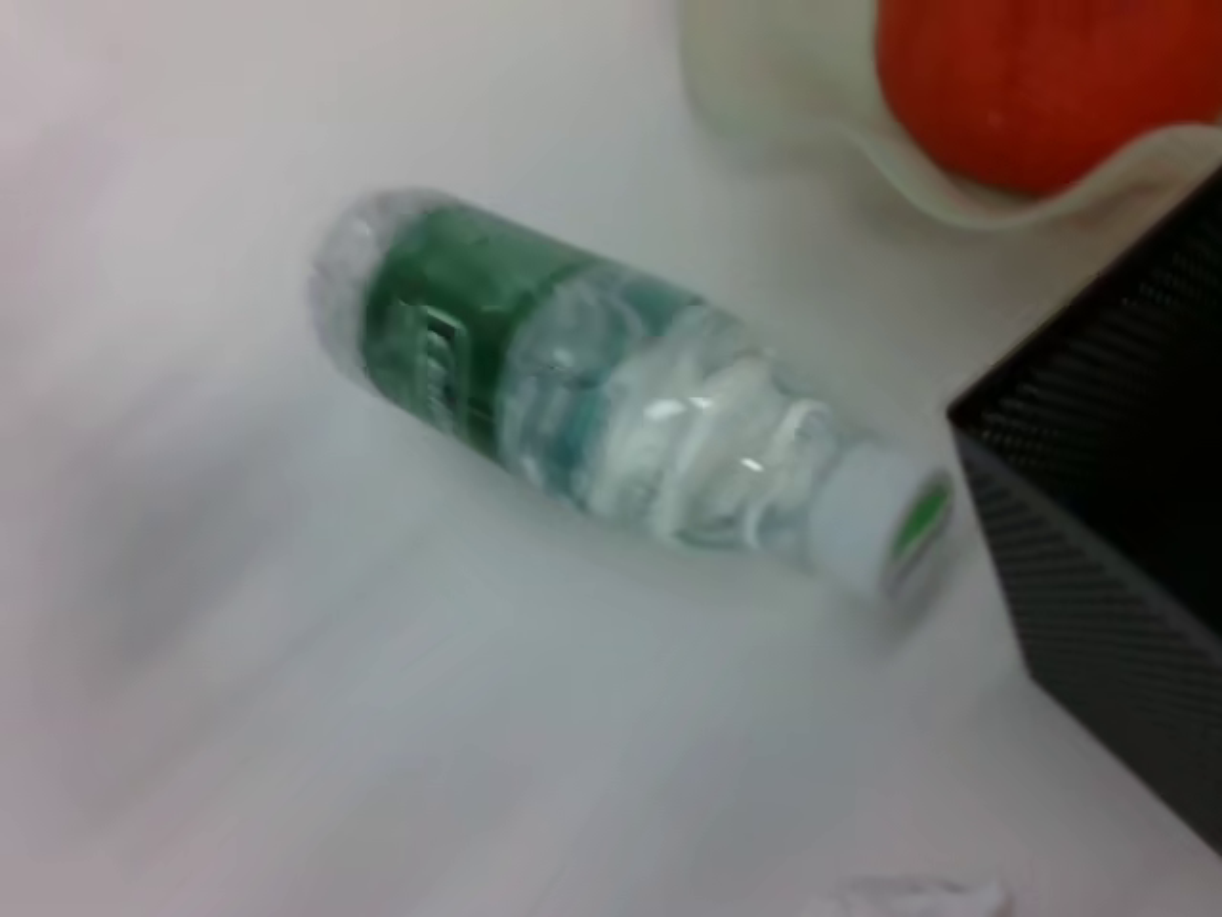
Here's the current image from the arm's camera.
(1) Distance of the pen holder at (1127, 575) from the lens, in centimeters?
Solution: Seen from the camera, the pen holder at (1127, 575) lies at a depth of 14.9 cm.
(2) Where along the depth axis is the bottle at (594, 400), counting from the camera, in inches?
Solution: The depth of the bottle at (594, 400) is 10.2 in.
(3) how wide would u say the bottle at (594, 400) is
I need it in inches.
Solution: The real width of the bottle at (594, 400) is roughly 2.3 in.
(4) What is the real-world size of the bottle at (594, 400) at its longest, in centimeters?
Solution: Judging from the image, the bottle at (594, 400) is about 17.9 cm long.
